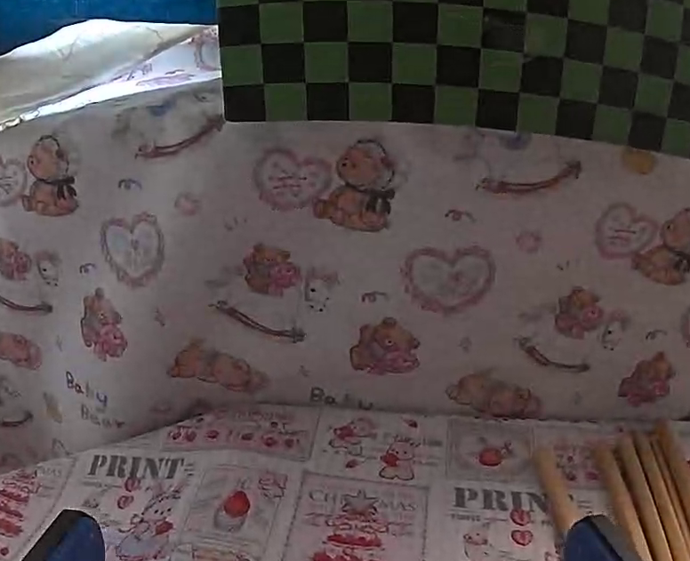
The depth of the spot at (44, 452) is 28.5cm.
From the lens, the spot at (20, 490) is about 22.6cm away.
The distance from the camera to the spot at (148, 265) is 21.7cm.
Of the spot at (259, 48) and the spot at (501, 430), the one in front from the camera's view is the spot at (259, 48).
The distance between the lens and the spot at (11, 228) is 21.9cm.
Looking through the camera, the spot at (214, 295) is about 22.7cm away.
